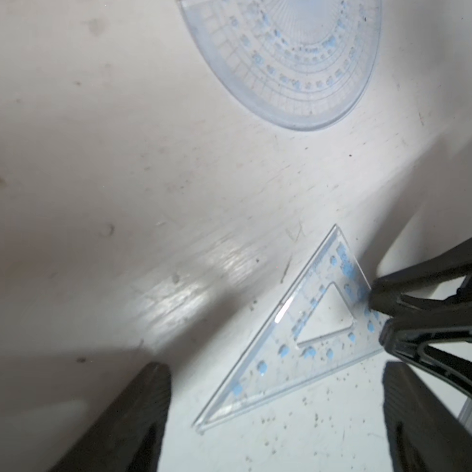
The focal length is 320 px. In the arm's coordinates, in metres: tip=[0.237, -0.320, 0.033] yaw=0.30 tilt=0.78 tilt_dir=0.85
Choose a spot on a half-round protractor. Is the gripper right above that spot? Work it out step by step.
Half-round protractor: pixel (296, 48)
Spot straight below the gripper: (231, 339)
Offset right in the image ≈ 0.030 m
Offset up in the image ≈ 0.098 m
Image right, in the arm's axes = (cos(yaw), sin(yaw)) = (cos(0.30), sin(0.30)) = (0.955, 0.296)
Image up, in the arm's axes = (-sin(yaw), cos(yaw)) = (-0.296, 0.955)
Move = offset right · image right + offset up · image up = 0.030 · (0.955, 0.296) + 0.098 · (-0.296, 0.955) = (0.000, 0.102) m
Target = tip + move = (0.237, -0.320) + (0.000, 0.102) = (0.237, -0.218) m
Distance to move = √(0.000² + 0.102²) = 0.102 m
Lined up (within 0.02 m)? 0.102 ≥ 0.02, so no
